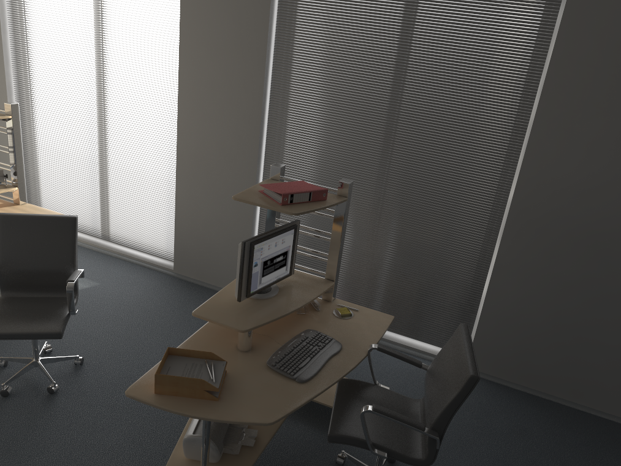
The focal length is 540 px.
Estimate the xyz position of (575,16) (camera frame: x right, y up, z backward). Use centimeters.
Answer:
(162, 132, -332)

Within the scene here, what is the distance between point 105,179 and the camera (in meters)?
5.31

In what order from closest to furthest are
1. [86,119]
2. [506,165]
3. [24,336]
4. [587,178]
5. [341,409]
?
[341,409], [24,336], [587,178], [506,165], [86,119]

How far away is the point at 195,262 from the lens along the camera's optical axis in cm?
509

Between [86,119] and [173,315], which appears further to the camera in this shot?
[86,119]

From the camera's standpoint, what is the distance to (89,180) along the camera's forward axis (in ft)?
17.7

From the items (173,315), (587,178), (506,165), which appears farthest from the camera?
(173,315)

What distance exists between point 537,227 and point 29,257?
3453mm

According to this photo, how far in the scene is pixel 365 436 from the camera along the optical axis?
2.68m

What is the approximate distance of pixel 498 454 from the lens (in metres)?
3.53

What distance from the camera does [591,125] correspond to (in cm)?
347

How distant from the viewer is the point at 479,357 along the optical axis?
4275 mm

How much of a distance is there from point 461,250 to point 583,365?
1.20 metres

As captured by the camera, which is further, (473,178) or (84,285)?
(84,285)

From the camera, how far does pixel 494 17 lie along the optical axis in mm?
3558

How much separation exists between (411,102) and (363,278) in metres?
1.49

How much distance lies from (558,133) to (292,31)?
2.04 metres

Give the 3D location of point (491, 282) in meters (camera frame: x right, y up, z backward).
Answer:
(1.35, -0.37, -4.05)

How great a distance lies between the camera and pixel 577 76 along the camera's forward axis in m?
3.42

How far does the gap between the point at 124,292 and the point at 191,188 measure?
1103mm

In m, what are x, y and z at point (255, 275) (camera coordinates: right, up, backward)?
(-0.32, -0.24, -3.12)

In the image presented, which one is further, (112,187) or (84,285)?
(112,187)

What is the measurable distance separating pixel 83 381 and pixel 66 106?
2785 millimetres
